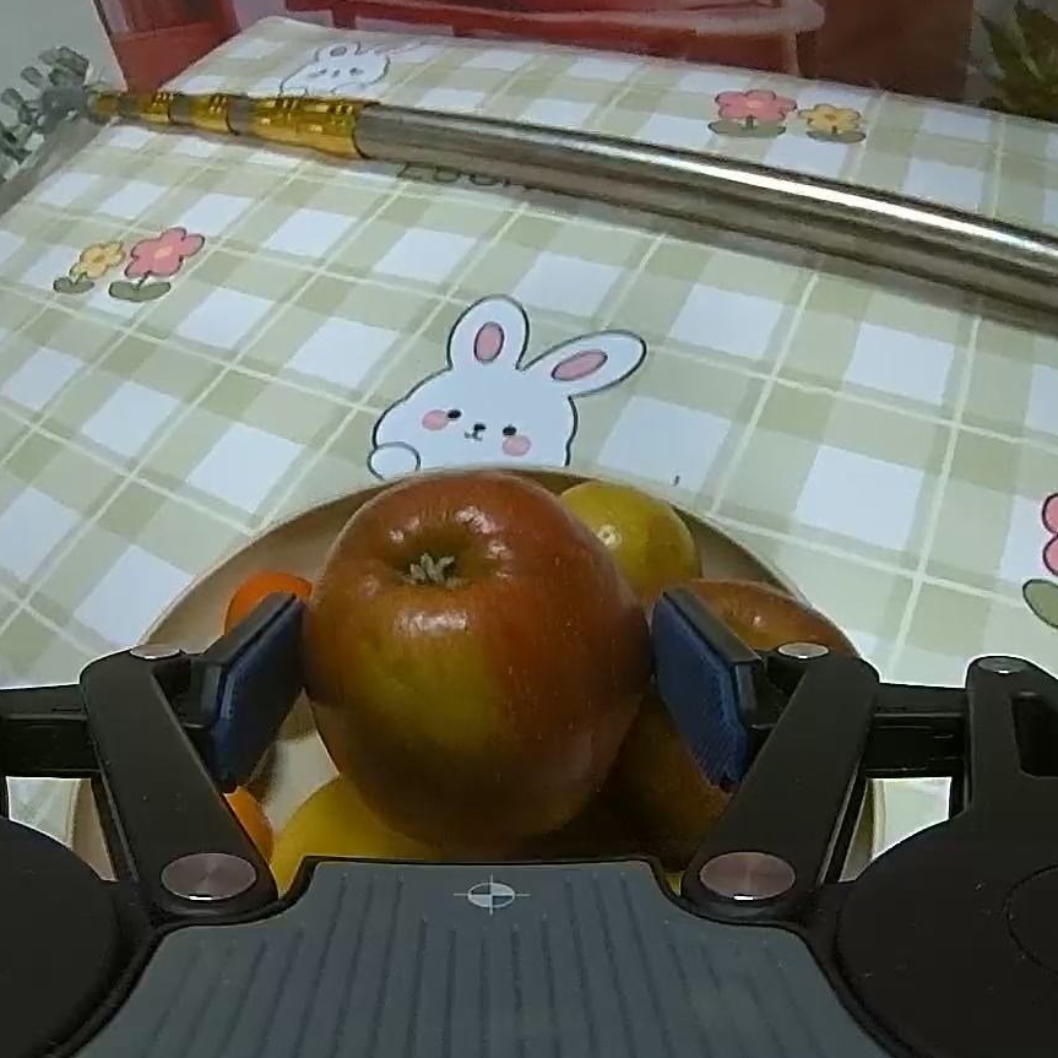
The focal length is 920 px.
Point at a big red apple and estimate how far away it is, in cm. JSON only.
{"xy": [477, 646], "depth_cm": 11.4}
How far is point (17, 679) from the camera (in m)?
0.27
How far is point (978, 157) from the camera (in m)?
0.38
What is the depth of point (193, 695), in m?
0.10
